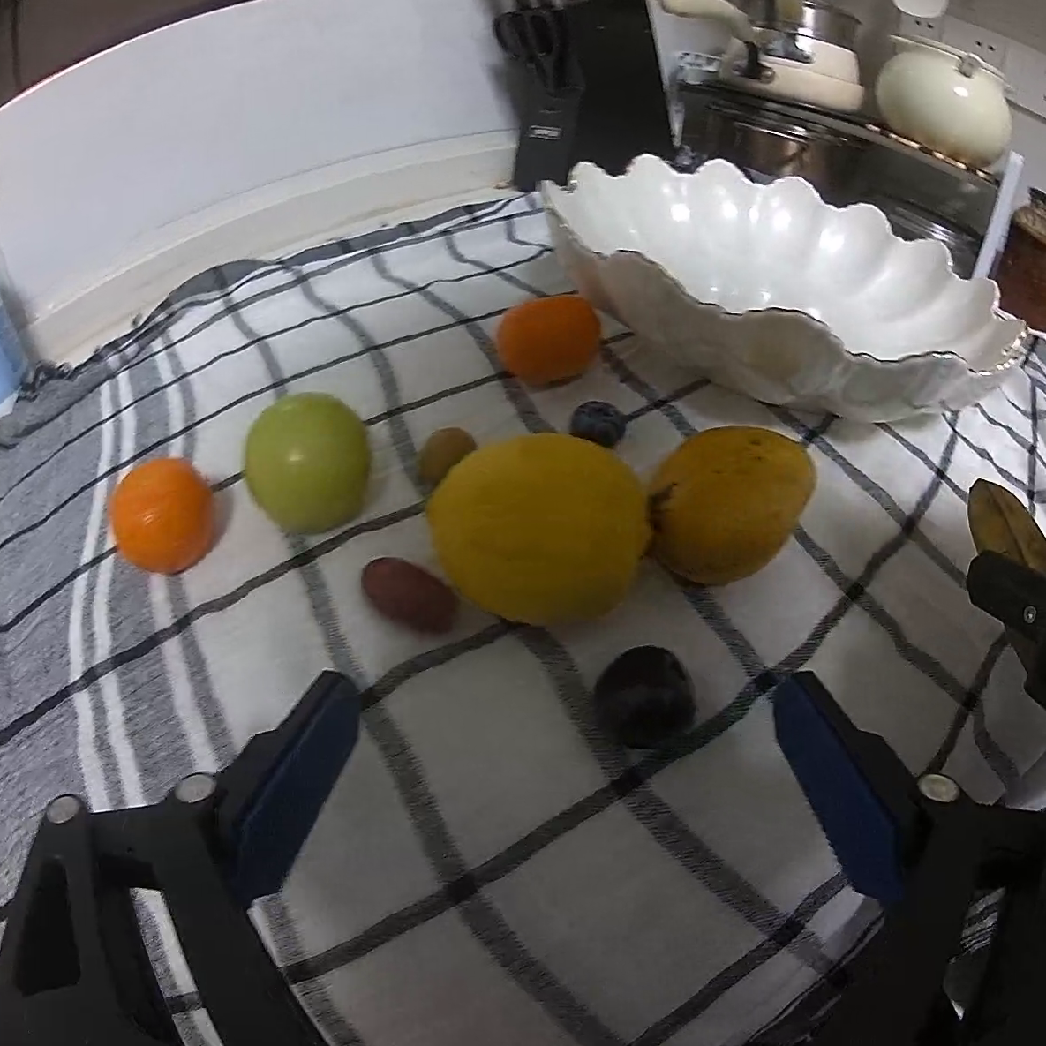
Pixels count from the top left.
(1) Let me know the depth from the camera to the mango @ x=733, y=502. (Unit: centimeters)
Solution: 15.6
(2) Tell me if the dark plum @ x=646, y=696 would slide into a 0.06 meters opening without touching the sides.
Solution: yes
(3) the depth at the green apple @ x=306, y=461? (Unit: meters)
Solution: 0.160
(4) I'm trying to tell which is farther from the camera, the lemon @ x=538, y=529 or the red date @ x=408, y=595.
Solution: red date
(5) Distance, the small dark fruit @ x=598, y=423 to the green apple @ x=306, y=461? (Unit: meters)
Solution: 0.111
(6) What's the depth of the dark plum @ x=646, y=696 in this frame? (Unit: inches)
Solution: 5.2
